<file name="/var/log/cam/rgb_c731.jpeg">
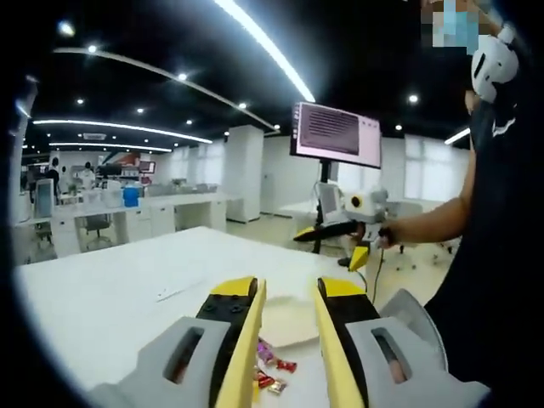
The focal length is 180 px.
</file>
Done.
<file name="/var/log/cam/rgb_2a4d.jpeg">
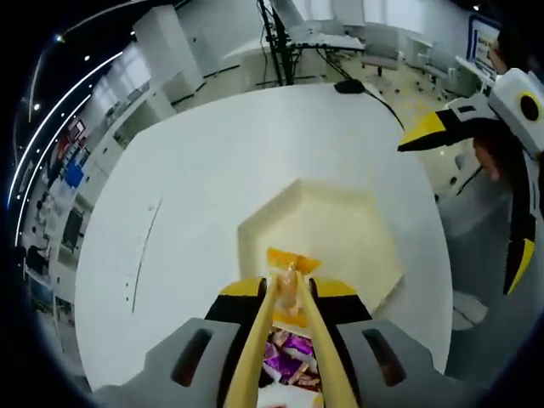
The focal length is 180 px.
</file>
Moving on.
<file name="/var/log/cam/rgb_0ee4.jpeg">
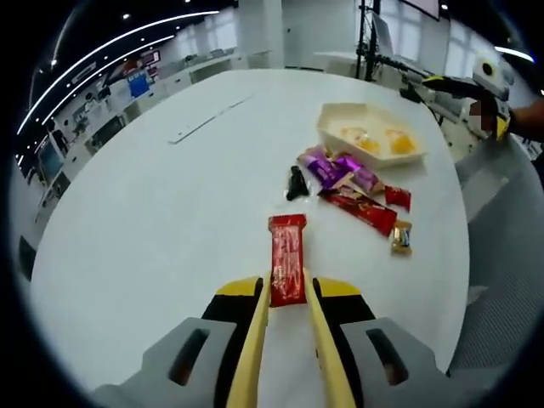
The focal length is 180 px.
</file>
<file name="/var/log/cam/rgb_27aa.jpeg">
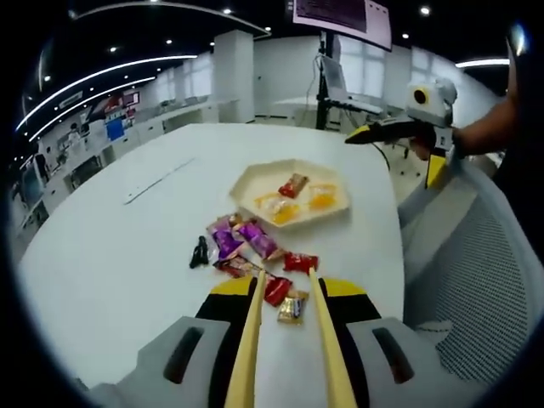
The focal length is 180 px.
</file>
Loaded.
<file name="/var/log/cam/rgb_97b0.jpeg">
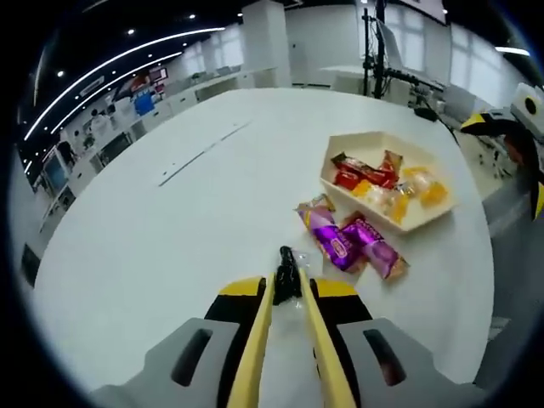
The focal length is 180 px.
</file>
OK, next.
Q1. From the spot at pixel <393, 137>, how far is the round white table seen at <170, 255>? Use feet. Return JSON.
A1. {"estimate_ft": 1.3}

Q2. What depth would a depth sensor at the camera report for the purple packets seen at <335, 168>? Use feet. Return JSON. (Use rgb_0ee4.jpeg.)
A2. {"estimate_ft": 0.7}

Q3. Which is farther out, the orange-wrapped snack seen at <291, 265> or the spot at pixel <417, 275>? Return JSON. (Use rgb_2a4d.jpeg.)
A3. {"estimate": "spot at pixel <417, 275>"}

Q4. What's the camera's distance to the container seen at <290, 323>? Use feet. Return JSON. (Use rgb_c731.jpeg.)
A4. {"estimate_ft": 1.4}

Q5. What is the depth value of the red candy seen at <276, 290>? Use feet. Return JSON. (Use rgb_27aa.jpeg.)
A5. {"estimate_ft": 0.6}

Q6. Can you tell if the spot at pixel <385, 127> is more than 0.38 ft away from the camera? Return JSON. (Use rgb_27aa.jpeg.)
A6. {"estimate": true}

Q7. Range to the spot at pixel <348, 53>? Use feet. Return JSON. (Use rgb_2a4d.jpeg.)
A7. {"estimate_ft": 8.9}

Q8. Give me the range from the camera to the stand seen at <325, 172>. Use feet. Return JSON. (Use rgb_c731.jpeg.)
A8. {"estimate_ft": 3.7}

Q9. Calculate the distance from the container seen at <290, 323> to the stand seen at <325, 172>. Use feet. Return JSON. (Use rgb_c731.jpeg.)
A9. {"estimate_ft": 3.0}

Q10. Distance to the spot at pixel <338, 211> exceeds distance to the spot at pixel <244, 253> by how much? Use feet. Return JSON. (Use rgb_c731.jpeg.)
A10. {"estimate_ft": 0.9}

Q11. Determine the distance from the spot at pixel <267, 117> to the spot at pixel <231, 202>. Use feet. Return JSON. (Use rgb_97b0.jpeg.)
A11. {"estimate_ft": 1.1}

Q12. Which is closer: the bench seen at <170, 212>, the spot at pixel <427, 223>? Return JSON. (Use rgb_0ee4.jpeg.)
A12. {"estimate": "spot at pixel <427, 223>"}

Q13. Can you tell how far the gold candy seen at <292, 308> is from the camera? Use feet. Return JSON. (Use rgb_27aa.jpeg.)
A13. {"estimate_ft": 0.5}

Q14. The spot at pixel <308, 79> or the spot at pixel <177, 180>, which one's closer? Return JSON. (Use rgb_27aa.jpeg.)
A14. {"estimate": "spot at pixel <177, 180>"}

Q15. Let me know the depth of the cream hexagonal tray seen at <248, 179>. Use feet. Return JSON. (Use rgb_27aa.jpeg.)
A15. {"estimate_ft": 1.2}

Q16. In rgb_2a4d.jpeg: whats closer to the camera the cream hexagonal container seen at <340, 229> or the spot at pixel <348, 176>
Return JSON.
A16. {"estimate": "cream hexagonal container seen at <340, 229>"}

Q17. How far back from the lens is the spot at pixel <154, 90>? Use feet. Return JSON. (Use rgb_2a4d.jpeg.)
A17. {"estimate_ft": 6.0}

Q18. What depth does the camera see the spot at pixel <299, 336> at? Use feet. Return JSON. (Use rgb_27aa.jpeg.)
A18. {"estimate_ft": 0.5}

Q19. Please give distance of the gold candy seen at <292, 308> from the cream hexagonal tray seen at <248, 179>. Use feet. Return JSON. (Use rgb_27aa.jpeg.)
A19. {"estimate_ft": 0.9}

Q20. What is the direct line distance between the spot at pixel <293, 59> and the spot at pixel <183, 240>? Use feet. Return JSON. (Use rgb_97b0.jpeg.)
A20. {"estimate_ft": 16.6}

